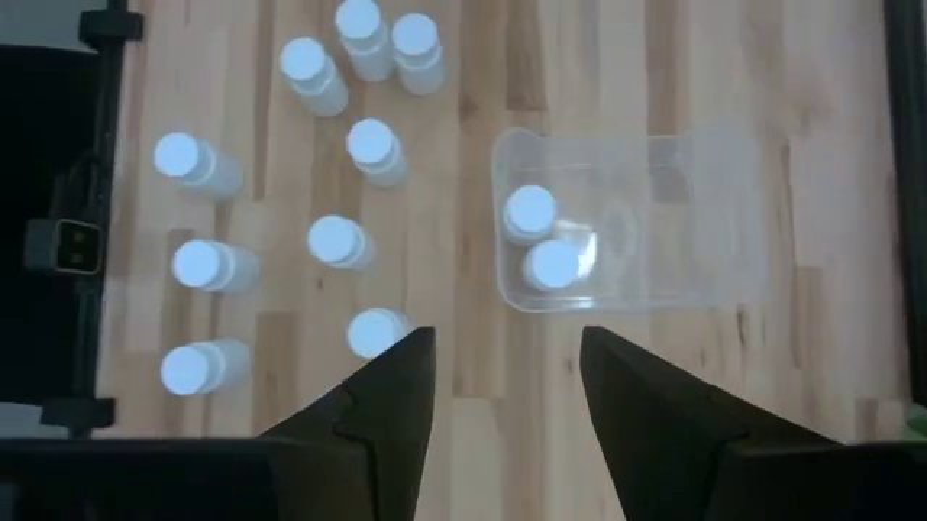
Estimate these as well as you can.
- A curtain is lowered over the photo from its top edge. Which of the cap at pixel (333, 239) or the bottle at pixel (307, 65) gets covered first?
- The bottle
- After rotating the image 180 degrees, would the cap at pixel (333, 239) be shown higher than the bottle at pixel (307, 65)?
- Yes
